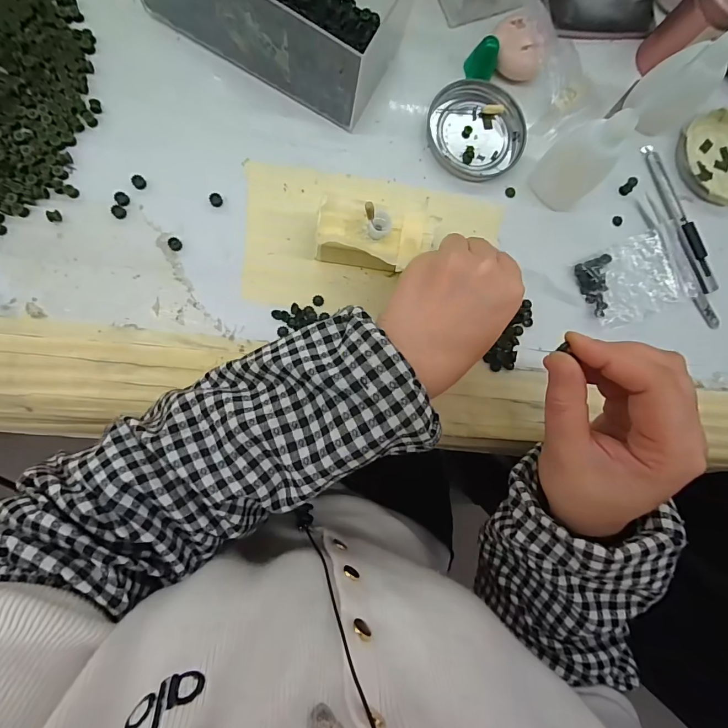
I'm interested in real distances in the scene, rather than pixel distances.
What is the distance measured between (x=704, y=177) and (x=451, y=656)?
426 millimetres

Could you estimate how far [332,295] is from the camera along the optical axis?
0.945 feet

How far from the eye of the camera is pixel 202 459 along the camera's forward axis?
204 millimetres

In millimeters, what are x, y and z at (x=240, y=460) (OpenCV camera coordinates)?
(-67, 52, 207)

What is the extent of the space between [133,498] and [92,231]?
19.3 cm

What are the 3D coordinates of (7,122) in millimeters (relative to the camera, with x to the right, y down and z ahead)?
(-244, -166, 263)

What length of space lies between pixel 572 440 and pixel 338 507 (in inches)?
9.07

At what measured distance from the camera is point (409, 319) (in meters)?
0.217

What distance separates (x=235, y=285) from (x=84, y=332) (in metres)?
0.105

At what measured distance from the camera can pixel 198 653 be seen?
162 millimetres

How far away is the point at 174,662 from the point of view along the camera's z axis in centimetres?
15.9

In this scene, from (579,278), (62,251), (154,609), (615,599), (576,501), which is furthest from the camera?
(579,278)

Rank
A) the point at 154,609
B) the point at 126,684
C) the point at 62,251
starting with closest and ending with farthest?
the point at 126,684, the point at 154,609, the point at 62,251

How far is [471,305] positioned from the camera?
21.1cm

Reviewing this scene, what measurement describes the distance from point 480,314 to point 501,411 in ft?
0.374

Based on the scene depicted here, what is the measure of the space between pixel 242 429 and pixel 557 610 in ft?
0.791

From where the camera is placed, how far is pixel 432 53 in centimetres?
31.3

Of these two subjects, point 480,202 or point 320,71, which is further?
point 480,202

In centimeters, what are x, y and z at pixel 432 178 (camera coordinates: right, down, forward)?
(5.4, -14.8, 30.6)

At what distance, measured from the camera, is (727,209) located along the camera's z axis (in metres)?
0.332

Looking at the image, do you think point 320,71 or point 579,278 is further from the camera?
point 579,278

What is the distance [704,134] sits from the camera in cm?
33.7
